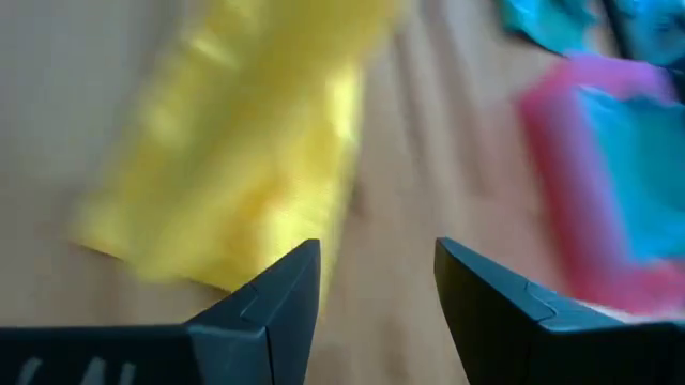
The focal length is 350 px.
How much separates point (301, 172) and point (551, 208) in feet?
0.902

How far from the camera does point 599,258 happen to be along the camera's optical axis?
33.4cm

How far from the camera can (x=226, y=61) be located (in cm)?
26.2

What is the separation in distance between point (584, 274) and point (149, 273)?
375 millimetres

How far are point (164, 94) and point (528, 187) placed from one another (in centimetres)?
35.2

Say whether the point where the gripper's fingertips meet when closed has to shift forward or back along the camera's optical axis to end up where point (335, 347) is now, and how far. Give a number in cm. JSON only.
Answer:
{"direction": "forward", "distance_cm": 13.2}

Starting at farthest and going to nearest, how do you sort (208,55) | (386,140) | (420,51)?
(420,51), (386,140), (208,55)

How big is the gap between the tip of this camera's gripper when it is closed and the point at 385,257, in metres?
0.172

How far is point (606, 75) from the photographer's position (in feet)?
1.340

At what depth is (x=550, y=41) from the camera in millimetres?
460

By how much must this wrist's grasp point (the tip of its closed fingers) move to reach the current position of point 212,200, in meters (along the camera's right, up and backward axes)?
(-0.099, 0.014, -0.123)

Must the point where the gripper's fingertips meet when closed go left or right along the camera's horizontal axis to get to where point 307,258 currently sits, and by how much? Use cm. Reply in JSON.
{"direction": "left", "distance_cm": 2.0}

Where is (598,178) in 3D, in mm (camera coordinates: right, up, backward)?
(267, 16, -361)

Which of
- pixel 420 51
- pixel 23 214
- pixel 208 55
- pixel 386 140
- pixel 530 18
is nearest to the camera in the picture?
pixel 23 214

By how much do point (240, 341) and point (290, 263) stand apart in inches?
1.53

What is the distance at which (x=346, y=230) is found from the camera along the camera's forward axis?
0.268 metres

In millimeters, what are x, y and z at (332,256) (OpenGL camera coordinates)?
(-9, -46, -258)

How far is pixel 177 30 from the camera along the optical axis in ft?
0.830

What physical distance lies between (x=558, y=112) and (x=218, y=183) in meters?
0.346

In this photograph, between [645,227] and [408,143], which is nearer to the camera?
[408,143]

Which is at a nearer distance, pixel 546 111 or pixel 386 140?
pixel 386 140

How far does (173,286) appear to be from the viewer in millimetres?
210

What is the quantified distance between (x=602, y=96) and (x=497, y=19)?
159mm

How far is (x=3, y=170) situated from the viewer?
190 millimetres

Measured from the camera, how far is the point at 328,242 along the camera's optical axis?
0.259 m

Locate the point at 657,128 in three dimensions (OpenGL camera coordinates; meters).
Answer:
(0.394, 0.082, -0.433)

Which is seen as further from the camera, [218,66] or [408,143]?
[408,143]
